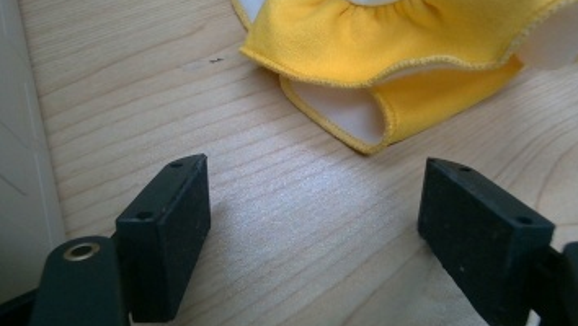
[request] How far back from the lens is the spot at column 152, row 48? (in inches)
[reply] 6 in.
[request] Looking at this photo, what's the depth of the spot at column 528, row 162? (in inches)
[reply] 5 in.
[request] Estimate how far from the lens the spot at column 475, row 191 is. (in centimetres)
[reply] 7 cm.
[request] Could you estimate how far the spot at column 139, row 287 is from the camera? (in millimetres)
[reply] 66 mm.
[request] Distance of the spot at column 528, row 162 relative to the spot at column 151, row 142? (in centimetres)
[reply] 13 cm.
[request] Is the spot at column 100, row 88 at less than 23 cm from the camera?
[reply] Yep.
